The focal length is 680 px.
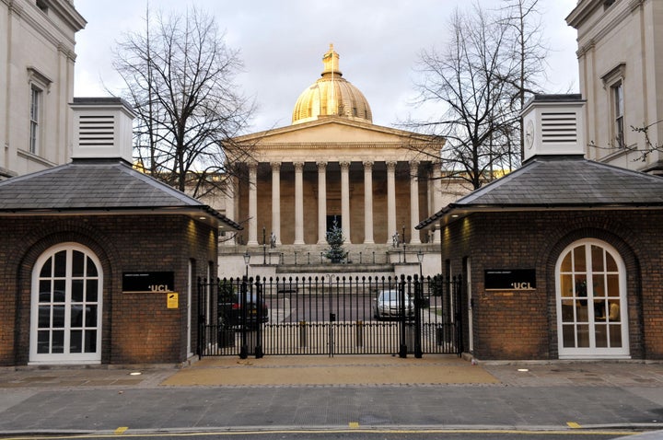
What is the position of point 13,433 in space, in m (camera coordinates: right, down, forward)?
(-4.33, 2.90, 9.25)

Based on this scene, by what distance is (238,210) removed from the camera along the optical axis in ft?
221

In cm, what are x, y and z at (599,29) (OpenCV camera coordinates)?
(1237, -876, 3128)

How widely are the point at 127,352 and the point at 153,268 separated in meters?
1.92

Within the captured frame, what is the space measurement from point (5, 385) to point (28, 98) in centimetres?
2167

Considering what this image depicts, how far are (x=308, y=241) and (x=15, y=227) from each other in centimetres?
5680

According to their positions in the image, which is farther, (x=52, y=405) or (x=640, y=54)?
(x=640, y=54)

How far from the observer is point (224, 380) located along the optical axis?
13453 millimetres

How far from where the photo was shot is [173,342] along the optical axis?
49.4 ft

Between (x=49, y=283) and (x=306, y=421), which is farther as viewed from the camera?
(x=49, y=283)

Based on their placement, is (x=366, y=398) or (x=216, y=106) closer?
(x=366, y=398)

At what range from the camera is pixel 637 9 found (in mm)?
27172

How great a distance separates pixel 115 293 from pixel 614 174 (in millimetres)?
11843

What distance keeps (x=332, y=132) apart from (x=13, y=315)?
50.6 meters

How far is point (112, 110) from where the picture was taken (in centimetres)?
1720

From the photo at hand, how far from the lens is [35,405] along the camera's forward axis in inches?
434

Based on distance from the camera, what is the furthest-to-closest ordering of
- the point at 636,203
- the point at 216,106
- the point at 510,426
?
the point at 216,106 > the point at 636,203 > the point at 510,426

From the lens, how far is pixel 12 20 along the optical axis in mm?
29594

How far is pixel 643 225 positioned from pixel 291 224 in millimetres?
56877

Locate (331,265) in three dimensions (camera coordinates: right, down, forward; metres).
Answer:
(-0.03, 3.30, 49.09)

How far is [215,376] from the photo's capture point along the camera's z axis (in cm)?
1406

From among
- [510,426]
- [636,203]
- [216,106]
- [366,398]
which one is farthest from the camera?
[216,106]

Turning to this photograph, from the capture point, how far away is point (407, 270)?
163 feet
